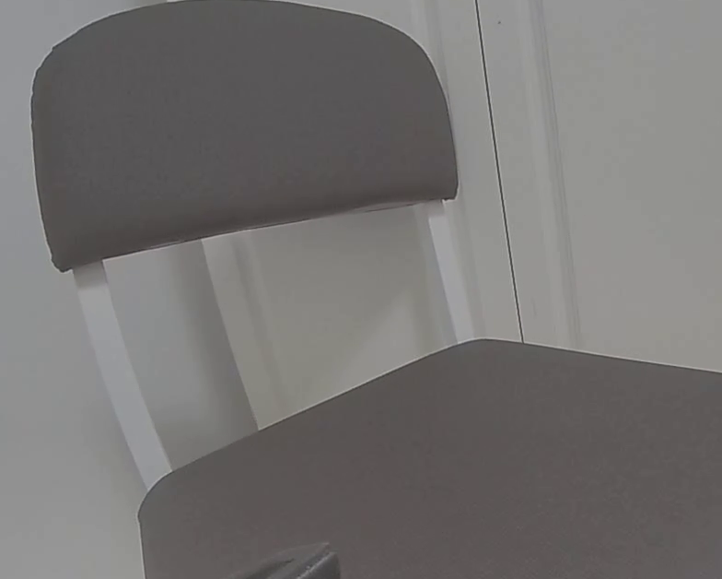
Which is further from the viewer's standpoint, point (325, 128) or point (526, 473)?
point (325, 128)

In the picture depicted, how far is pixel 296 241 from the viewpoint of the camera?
63.1 centimetres

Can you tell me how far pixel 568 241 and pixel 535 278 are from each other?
63 millimetres

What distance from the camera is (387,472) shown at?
0.292 meters

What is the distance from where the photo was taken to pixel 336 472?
12.19 inches

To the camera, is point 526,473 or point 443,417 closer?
point 526,473

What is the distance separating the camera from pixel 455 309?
0.529m

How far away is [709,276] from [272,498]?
0.555 meters

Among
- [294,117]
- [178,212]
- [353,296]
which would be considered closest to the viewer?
[178,212]

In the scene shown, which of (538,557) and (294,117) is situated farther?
(294,117)

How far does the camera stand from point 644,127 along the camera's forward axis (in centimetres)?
48.4

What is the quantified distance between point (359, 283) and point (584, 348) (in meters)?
0.301

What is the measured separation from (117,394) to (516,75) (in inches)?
19.99

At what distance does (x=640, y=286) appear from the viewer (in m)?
0.526

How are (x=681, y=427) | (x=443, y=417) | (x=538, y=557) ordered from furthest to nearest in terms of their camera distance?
(x=443, y=417), (x=681, y=427), (x=538, y=557)

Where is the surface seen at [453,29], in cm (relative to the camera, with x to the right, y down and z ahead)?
(8.9, -30.4, 52.3)

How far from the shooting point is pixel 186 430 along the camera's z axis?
88.3 cm

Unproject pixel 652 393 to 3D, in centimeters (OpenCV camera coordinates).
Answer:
(19.8, 7.3, 28.3)

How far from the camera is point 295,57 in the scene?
0.436 meters

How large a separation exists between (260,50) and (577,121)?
0.350 metres

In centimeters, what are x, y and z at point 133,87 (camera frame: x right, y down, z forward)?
(-18.6, -15.4, 37.3)

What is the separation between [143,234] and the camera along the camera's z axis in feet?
1.241

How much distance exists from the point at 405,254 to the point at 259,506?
36.7 centimetres
